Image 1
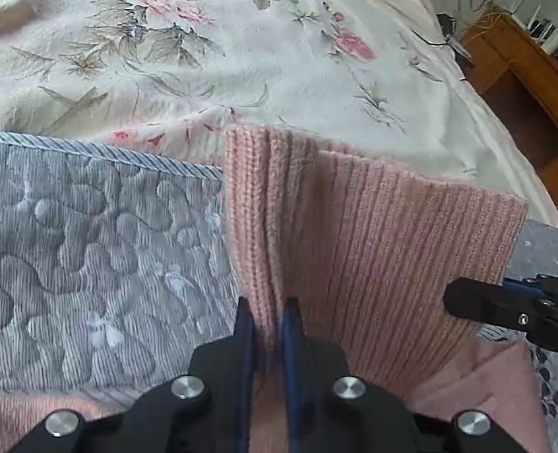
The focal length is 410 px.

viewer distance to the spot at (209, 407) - 7.5cm
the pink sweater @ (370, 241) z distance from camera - 16.4cm
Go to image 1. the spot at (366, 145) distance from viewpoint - 42.1cm
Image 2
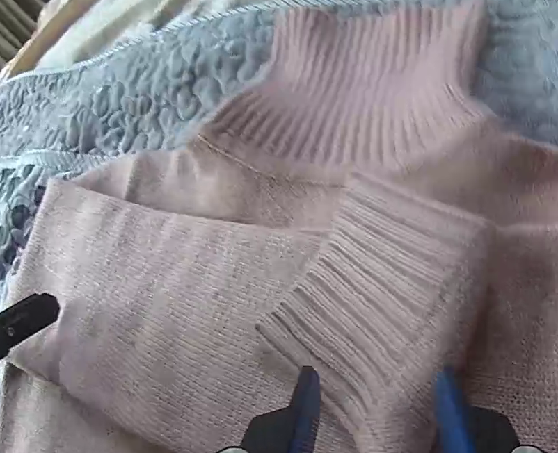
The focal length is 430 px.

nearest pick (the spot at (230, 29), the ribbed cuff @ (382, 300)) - the ribbed cuff @ (382, 300)
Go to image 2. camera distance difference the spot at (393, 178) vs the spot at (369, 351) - 5.6cm
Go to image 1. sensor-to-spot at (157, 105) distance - 28.0cm
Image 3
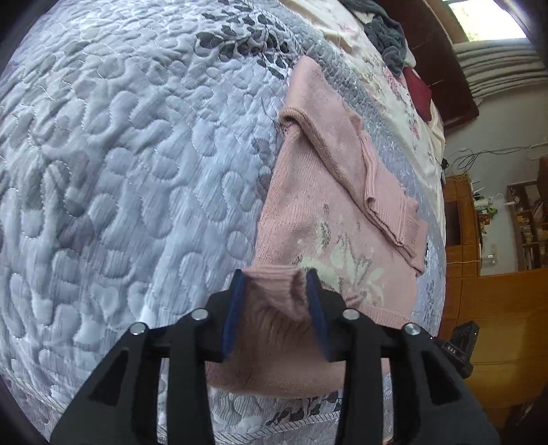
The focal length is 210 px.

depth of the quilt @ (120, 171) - 9.4cm
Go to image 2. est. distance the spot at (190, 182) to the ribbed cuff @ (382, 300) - 16.7cm
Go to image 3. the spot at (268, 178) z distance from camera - 17.4cm
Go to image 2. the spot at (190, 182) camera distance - 27.8cm
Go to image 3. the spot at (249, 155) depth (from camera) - 16.5cm
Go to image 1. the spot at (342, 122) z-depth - 44.2cm
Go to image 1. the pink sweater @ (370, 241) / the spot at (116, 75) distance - 23.1cm
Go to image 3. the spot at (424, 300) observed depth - 45.2cm
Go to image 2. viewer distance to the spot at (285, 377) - 18.0cm
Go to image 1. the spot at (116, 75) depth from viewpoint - 27.7cm
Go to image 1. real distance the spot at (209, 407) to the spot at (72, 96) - 23.9cm
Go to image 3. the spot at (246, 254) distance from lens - 15.3cm
